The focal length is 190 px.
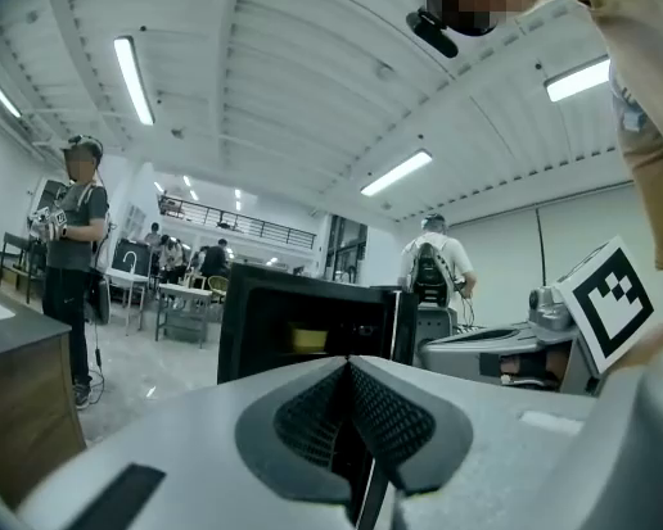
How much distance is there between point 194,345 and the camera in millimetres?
2439

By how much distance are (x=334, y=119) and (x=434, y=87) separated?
45.75 inches

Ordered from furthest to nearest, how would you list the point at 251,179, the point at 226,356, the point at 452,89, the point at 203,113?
the point at 251,179, the point at 203,113, the point at 452,89, the point at 226,356

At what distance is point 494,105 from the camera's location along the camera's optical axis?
120.1 centimetres

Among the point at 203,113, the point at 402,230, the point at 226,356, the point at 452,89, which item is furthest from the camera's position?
the point at 402,230

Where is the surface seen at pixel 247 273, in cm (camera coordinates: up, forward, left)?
(-1.7, 33.2, 14.9)

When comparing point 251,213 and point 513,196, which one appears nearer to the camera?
point 513,196

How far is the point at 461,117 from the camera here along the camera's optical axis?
58.60 inches

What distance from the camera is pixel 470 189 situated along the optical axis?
265.2cm

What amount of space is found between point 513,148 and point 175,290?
15.975 ft

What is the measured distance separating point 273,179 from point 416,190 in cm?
266.9

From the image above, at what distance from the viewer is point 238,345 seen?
312mm

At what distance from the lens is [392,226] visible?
440.3cm

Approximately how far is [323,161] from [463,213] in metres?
2.633

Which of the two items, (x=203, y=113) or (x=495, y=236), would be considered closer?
(x=203, y=113)

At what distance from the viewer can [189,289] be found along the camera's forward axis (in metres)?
2.551

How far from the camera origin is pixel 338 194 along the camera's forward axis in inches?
142.48

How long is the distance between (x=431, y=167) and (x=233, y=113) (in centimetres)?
281.3

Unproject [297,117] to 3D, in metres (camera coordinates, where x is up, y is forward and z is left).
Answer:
(1.776, 1.986, 0.443)

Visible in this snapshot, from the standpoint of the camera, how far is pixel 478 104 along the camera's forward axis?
1.267 meters

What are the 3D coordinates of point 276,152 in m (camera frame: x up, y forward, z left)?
(1.677, 2.609, 0.840)

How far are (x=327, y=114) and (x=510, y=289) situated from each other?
3.617m
